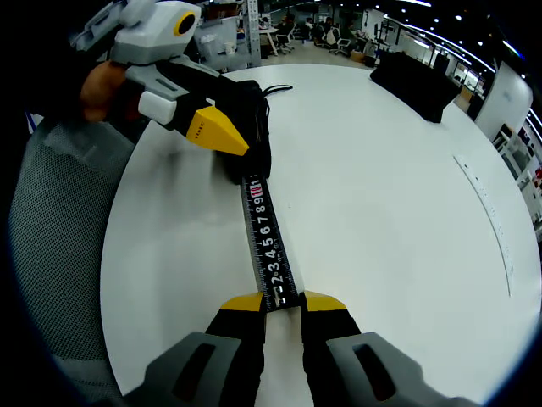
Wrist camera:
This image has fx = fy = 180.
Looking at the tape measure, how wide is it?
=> Roughly 0.025 m.
